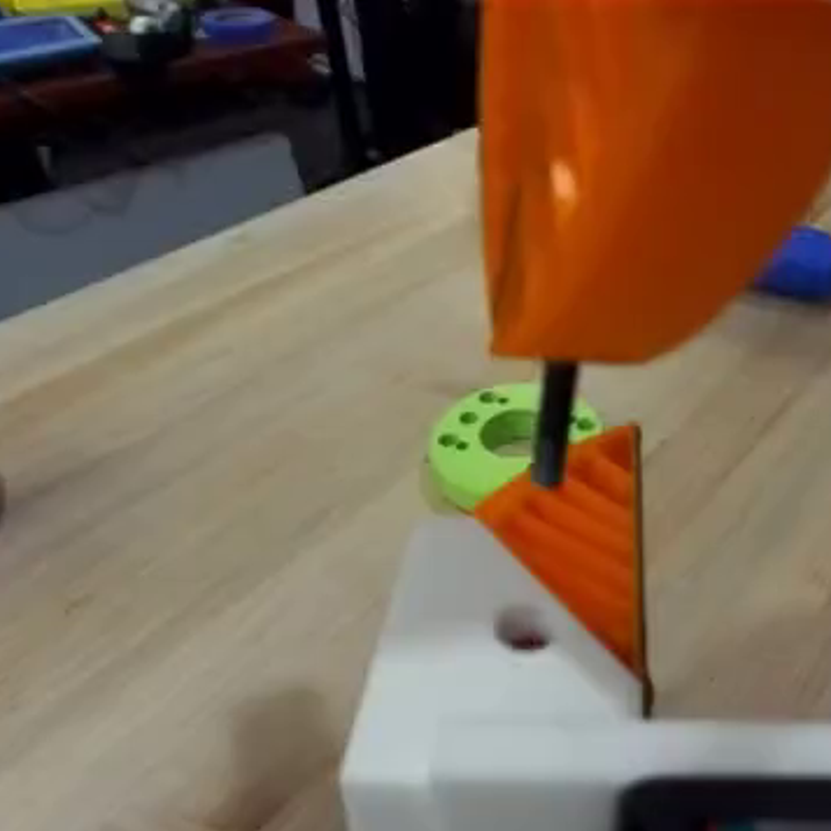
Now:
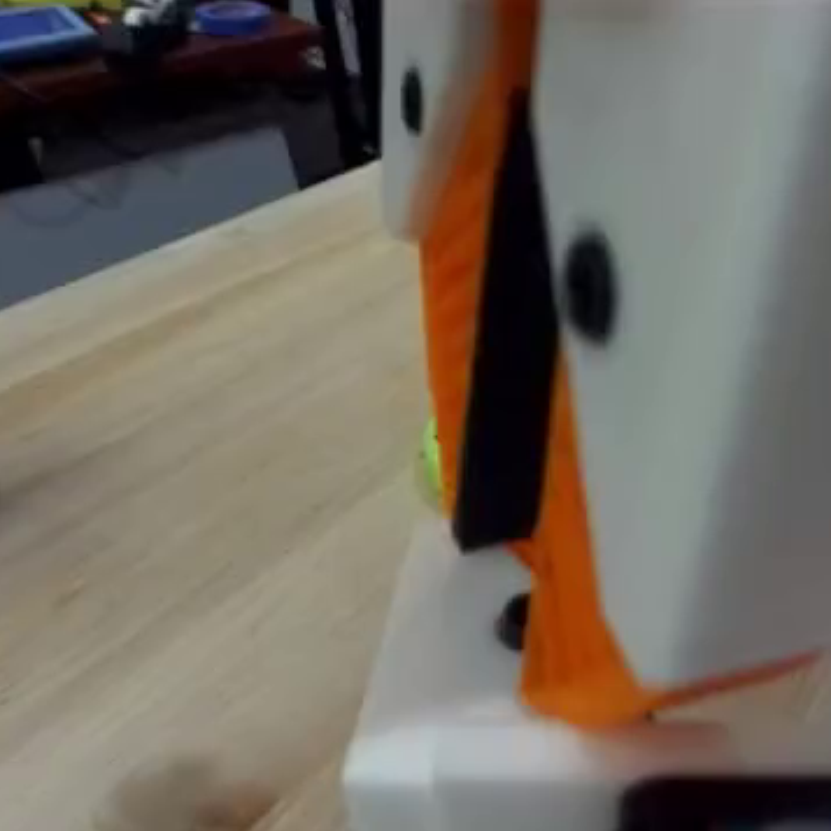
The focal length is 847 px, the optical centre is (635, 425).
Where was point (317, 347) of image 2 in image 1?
[322, 353]
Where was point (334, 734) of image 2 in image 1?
[339, 738]
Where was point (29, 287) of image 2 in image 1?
[37, 295]
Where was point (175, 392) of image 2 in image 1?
[181, 398]
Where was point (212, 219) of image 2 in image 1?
[219, 226]
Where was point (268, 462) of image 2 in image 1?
[274, 467]
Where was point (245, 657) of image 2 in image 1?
[251, 662]
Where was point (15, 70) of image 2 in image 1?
[22, 80]
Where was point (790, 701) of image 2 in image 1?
[794, 703]
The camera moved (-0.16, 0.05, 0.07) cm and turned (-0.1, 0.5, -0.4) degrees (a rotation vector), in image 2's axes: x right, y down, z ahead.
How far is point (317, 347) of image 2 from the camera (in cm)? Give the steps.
In image 1: (322, 353)
Lens distortion: small
With the camera's turn undone = (322, 353) rotated by (0.1, -0.5, 0.4) degrees = (314, 349)
Shift in x = 314 - 317 = -3 px, too small to triangulate
Depth ~ 51.2 cm
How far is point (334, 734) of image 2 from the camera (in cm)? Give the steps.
In image 1: (339, 738)
Lens distortion: small
With the camera's turn undone = (339, 738) rotated by (0.1, -0.5, 0.4) degrees = (329, 735)
Shift in x = 329 - 334 = -5 px, too small to triangulate
Depth ~ 31.3 cm
